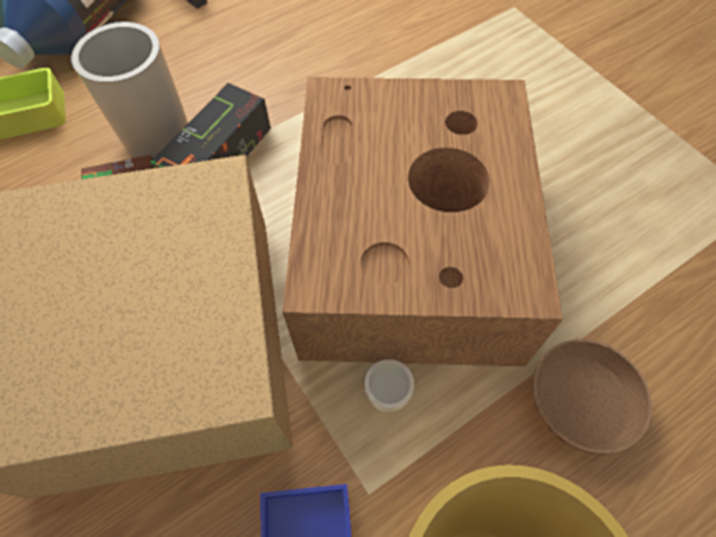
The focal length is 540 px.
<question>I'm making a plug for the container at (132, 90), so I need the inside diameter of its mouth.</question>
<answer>5.1 centimetres</answer>
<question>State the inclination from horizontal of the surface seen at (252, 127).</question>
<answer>90 degrees</answer>
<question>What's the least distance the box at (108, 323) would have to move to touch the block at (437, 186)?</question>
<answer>1.0 centimetres</answer>
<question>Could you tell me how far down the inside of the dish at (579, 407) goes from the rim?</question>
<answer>1.4 centimetres</answer>
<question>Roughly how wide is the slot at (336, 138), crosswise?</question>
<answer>2.0 centimetres</answer>
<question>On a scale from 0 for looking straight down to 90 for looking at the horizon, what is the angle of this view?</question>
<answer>29 degrees</answer>
